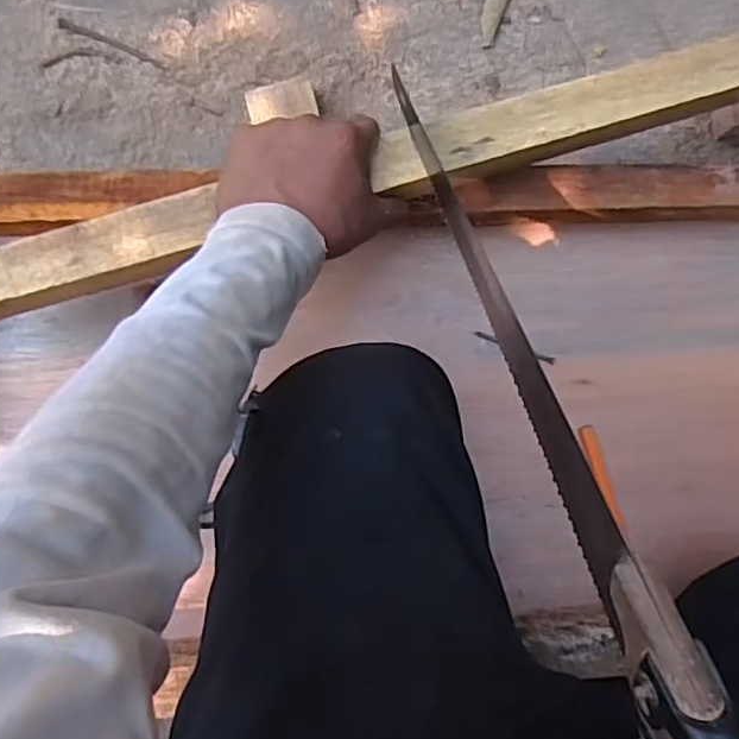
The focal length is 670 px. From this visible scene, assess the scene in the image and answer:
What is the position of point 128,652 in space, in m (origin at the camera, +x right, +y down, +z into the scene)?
(-0.072, 0.085, 0.206)

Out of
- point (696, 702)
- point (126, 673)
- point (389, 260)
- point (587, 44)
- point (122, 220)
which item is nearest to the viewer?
point (126, 673)

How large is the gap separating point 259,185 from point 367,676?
29.1 centimetres

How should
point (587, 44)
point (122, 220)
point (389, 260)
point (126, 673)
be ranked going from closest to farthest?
point (126, 673) < point (122, 220) < point (389, 260) < point (587, 44)

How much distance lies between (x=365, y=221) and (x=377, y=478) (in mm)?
168

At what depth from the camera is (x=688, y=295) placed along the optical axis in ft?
1.928

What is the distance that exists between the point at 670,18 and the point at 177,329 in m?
0.593

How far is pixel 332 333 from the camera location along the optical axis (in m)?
0.579

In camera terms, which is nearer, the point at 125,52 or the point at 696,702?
the point at 696,702

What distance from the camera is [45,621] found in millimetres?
198

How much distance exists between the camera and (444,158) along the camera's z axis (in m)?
0.457

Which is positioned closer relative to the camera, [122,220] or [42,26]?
[122,220]

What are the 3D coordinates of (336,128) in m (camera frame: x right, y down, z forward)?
(-0.020, -0.150, 0.420)

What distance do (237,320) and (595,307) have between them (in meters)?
0.355

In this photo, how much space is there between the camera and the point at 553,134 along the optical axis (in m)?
0.463

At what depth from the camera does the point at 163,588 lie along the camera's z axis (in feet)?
0.842

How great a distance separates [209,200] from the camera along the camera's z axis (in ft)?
1.469

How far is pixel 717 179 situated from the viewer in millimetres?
526

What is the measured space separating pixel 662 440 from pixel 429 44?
42.0 centimetres

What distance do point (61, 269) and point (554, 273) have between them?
383 millimetres

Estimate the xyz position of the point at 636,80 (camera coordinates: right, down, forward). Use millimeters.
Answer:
(189, -205, 470)

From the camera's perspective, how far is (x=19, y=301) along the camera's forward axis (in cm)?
45.3

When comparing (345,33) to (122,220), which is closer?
(122,220)
